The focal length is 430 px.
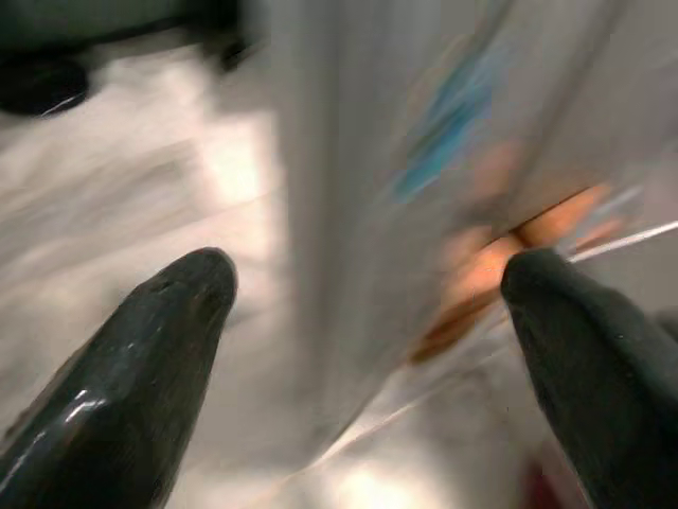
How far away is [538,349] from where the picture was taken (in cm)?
9.0

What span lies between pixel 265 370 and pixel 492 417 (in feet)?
1.506

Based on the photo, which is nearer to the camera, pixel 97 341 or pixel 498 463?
pixel 97 341

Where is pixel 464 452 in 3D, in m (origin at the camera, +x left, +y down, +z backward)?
(-0.245, 0.386, -0.817)

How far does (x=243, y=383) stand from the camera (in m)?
0.814

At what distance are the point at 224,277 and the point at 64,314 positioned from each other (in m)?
0.924

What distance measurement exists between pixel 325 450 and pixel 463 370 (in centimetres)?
31.9

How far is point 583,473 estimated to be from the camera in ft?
0.242

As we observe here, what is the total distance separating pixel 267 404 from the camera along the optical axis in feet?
2.621

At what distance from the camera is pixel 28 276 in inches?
35.23

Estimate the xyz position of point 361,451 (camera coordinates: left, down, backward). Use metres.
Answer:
(-0.045, 0.365, -0.778)

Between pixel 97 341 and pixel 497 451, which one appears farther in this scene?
pixel 497 451

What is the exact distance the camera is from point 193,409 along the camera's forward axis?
3.09 inches

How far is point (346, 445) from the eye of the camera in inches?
30.61

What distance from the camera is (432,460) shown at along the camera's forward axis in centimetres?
80.0

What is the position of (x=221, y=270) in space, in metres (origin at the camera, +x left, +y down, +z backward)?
(0.024, 0.004, -0.090)

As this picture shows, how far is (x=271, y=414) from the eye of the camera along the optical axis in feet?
2.594

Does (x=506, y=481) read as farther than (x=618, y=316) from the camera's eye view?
Yes
